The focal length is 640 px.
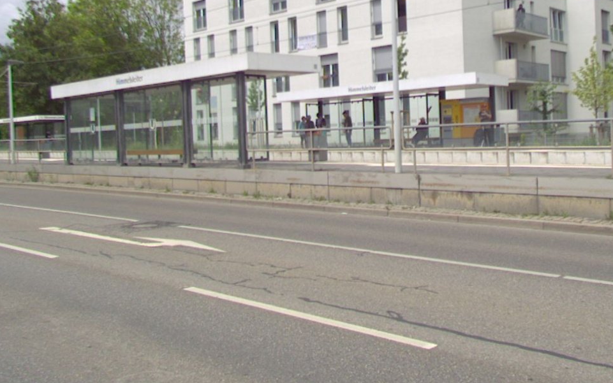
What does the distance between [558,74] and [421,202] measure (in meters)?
38.2

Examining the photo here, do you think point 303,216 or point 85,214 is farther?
point 85,214

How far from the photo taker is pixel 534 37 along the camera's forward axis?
131ft

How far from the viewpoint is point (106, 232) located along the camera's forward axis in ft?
34.0

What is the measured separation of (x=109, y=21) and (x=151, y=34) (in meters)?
7.27

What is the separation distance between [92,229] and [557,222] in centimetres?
739

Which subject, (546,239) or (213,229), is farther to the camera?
(213,229)

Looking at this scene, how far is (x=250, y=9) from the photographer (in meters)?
48.7

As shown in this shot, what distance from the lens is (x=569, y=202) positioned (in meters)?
9.96

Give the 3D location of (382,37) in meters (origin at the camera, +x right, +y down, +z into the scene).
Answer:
(4.84, -9.56, 39.83)

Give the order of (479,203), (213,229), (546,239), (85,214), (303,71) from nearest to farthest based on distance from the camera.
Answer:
(546,239), (213,229), (479,203), (85,214), (303,71)

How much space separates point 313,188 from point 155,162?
7.37 m

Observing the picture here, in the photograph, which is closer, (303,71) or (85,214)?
(85,214)

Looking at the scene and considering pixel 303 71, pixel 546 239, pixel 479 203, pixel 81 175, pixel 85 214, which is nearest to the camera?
pixel 546 239

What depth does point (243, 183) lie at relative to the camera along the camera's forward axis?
15.8 metres

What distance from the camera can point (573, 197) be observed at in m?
9.88

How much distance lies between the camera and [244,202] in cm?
1467

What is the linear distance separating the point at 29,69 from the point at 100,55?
10578mm

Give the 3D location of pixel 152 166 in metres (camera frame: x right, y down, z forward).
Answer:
(-4.36, -0.73, 18.58)

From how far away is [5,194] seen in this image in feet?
62.9

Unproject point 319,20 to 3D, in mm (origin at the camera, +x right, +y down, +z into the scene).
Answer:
(893, -11668, 43966)

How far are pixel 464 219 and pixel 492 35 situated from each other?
30.3m

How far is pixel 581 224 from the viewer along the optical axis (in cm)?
933
